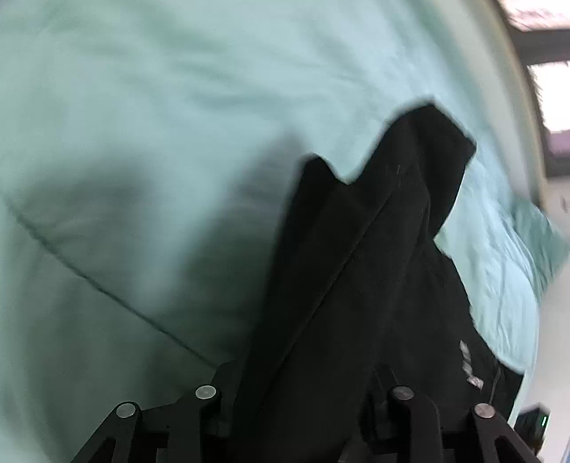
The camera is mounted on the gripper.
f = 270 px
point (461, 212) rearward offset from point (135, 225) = 39 cm
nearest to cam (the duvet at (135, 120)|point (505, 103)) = the duvet at (135, 120)
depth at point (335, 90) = 26 cm
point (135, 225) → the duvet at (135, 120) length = 6 cm
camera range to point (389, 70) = 36 cm
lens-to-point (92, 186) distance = 11 cm
